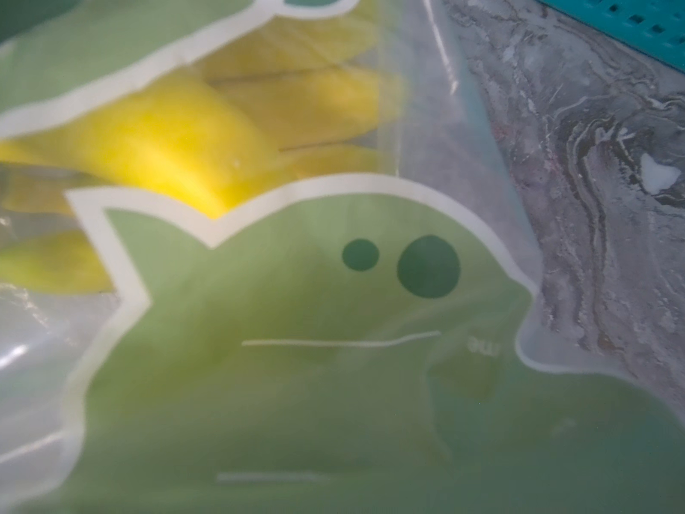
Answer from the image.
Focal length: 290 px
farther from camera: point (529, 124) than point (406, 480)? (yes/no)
yes
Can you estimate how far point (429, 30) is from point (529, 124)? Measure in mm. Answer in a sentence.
That's roughly 79 mm.
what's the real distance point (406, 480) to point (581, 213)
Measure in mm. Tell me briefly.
Best guess: 167 mm.
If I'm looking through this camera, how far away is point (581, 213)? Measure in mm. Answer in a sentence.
That's 179 mm.
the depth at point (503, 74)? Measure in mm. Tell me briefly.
178 mm or so.
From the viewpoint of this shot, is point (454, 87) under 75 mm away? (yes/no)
no
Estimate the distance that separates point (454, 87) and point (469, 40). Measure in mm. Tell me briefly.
About 28 mm apart.
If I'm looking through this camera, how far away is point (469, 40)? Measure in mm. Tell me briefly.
177 mm from the camera.
